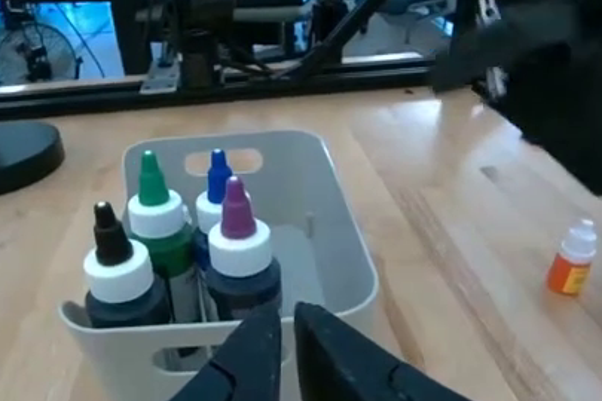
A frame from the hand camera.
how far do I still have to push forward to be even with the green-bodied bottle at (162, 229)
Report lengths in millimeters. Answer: Along the gripper's pointing direction, the green-bodied bottle at (162, 229) lies ahead of the fingertips by 131 mm.
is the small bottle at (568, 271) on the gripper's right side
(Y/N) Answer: Y
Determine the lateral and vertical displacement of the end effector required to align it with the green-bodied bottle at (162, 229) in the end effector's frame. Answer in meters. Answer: To center the green-bodied bottle at (162, 229) on the tool axis, the gripper moves 0.048 m to the left and 0.026 m down.
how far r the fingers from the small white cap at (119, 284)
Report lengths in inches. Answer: Measured from the fingertips, the small white cap at (119, 284) is 4.3 in away.
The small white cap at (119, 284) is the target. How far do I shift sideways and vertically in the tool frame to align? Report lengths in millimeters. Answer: To center the small white cap at (119, 284) on the tool axis, the gripper moves 59 mm to the left and 33 mm down.
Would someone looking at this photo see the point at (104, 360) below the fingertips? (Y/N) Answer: Y.
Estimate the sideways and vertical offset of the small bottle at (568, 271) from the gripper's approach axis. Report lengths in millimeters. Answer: Aligning the claw with the small bottle at (568, 271) in the tool frame takes 201 mm to the right and 72 mm down.
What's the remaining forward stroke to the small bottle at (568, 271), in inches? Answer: The gripper's remaining advance to be level with the small bottle at (568, 271) is 7.2 in.
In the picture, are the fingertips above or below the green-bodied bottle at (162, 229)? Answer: In the picture, the fingertips are below the green-bodied bottle at (162, 229).
